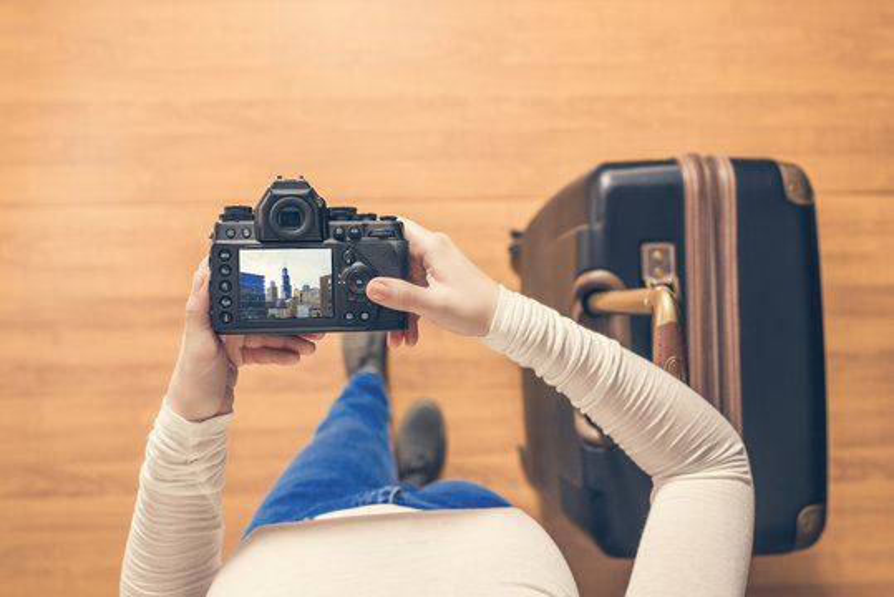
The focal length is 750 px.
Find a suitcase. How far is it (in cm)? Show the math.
Position in the image: (695, 324)
Opposite edges: (665, 161), (755, 553)
Size in the image = √((755 - 665)² + (553 - 161)²) = 402 px
Real size ≈ 48.7 cm
Depth = focal length × real size / size in the image = 750 × 48.7 / 402 = 90.9 cm
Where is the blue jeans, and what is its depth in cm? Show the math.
Position in the image: (355, 468)
Opposite edges: (282, 471), (501, 498)
Size in the image = √((501 - 282)² + (498 - 471)²) = 221 px
Real size ≈ 27.6 cm
Depth = focal length × real size / size in the image = 750 × 27.6 / 221 = 93.7 cm
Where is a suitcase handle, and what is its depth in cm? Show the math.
Position in the image: (627, 302)
Opposite edges: (612, 445), (629, 289)
Size in the image = √((629 - 612)² + (445 - 289)²) = 157 px
Real size ≈ 17.8 cm
Depth = focal length × real size / size in the image = 750 × 17.8 / 157 = 85.0 cm
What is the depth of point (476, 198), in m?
1.196
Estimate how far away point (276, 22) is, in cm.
119.2
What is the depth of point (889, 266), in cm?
119.4
